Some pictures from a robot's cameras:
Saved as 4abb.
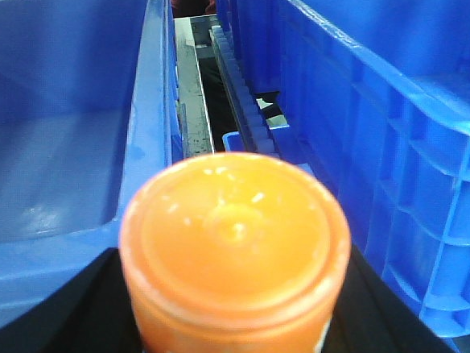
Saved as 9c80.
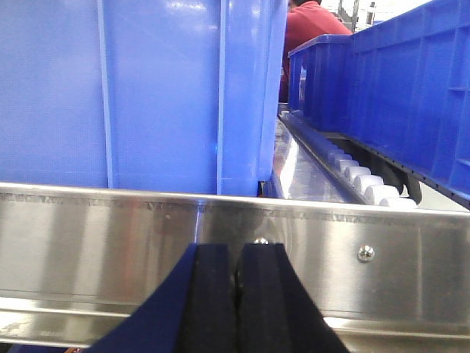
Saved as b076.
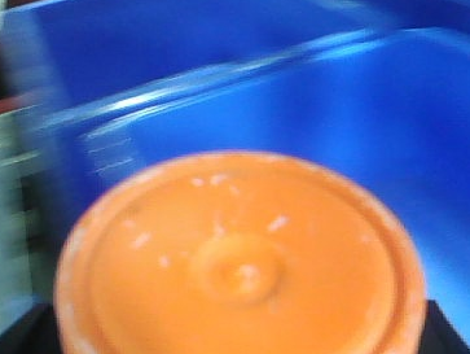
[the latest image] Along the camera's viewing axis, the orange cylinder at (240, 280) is 8.7 cm out.
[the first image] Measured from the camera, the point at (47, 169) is 46.2 cm away.
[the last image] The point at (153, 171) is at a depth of 10.3 cm.
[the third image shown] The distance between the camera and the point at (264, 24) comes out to 85.3 cm.
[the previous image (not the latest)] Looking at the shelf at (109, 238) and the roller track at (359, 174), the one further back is the roller track.
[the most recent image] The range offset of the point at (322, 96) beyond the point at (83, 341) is 53.4 cm.
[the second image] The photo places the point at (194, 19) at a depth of 21.0 cm.
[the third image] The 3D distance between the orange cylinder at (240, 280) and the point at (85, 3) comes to 88.0 cm.
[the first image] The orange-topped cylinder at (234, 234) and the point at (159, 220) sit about 1.6 cm from each other.
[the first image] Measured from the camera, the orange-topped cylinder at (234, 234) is 8.1 cm away.
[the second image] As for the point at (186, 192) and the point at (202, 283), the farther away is the point at (186, 192).
